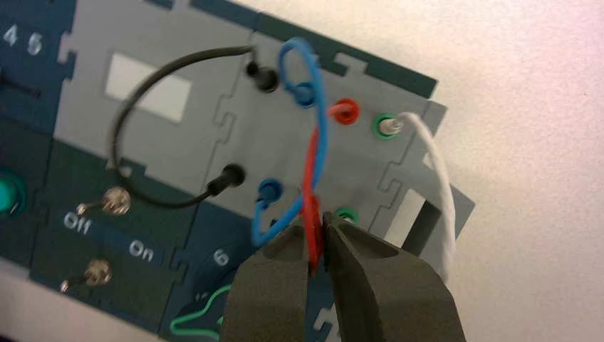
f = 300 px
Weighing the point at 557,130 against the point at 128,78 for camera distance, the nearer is the point at 128,78.
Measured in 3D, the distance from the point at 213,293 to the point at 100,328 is 23.2 centimeters.
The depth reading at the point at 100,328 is 32.5 centimeters.
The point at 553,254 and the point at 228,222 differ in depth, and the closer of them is the point at 228,222.
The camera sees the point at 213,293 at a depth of 18.8 centimeters.
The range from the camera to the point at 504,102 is 23.5 centimeters.
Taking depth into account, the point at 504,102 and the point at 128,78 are 26.6 centimeters apart.
